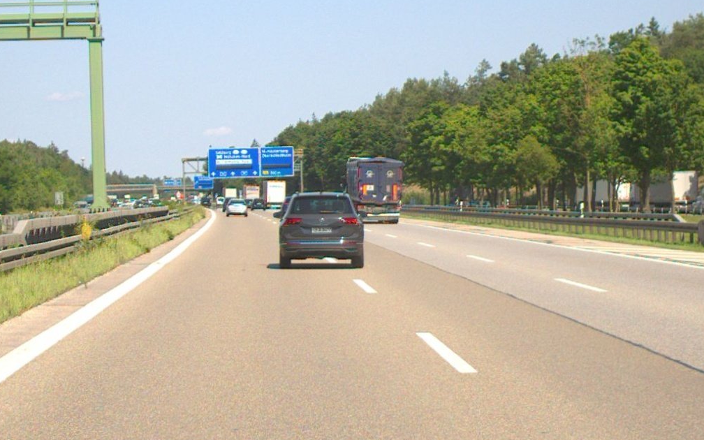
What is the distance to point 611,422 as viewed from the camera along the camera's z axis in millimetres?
17089

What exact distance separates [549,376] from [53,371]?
450cm

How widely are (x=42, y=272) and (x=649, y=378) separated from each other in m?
17.8

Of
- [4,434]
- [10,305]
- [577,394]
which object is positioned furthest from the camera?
[10,305]

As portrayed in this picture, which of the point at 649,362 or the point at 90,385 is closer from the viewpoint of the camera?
the point at 90,385

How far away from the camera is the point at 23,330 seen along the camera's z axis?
28.6 metres

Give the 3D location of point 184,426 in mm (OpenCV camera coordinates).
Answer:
(-1169, 1426, 16629)

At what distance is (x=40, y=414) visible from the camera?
17410 mm

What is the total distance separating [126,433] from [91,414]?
54.7 inches

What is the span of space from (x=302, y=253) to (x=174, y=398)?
29.9 meters

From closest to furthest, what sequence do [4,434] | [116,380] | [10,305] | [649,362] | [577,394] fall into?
[4,434] → [577,394] → [116,380] → [649,362] → [10,305]

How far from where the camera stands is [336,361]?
23.4 meters

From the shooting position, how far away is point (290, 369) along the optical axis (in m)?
22.3

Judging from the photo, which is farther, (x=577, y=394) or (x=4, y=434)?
(x=577, y=394)

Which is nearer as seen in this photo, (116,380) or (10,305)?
(116,380)

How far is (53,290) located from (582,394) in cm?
1603

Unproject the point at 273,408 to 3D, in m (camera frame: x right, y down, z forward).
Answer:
(-0.60, 1.42, 18.16)

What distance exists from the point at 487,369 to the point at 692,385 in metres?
2.72

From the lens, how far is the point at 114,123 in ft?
259

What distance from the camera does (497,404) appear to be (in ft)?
60.9

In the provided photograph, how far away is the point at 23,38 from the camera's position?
79.0 metres

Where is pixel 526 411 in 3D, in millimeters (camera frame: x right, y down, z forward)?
(1306, 1429, 17975)

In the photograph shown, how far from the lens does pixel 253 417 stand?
686 inches
